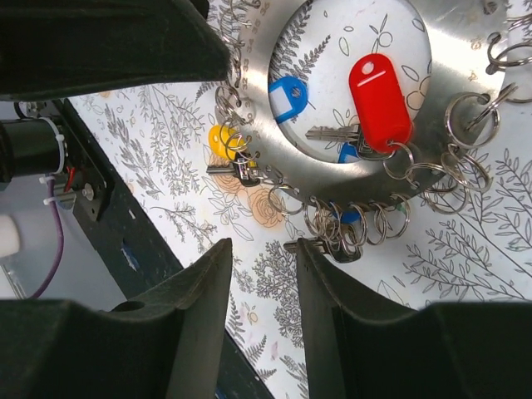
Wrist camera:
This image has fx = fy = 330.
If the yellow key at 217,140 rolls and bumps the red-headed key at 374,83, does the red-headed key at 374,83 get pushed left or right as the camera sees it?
right

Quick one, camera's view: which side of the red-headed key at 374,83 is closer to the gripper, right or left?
left

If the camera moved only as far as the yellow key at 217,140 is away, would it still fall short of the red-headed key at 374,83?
no

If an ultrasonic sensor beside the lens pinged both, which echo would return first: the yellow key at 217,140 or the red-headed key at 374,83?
the red-headed key

